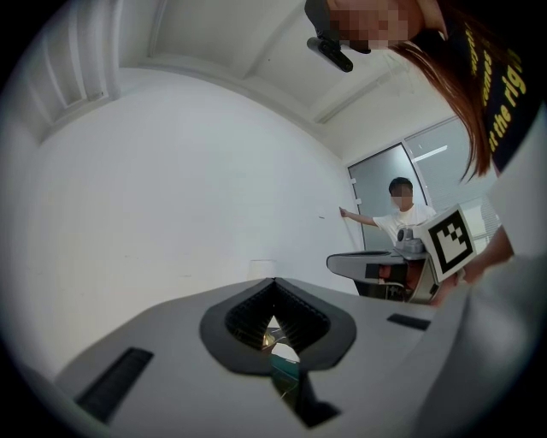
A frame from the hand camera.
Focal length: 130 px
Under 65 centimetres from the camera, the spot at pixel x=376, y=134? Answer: No
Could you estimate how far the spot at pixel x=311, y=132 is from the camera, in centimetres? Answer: That's 189.0 centimetres.
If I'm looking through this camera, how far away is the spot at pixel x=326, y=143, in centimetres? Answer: Approximately 209.3 centimetres.
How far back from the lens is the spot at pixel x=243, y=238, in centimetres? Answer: Looks like 69.1 centimetres.
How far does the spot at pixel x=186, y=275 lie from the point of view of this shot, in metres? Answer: 0.495 metres from the camera.
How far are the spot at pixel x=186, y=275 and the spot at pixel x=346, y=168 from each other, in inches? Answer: Somewhere around 87.6 inches.
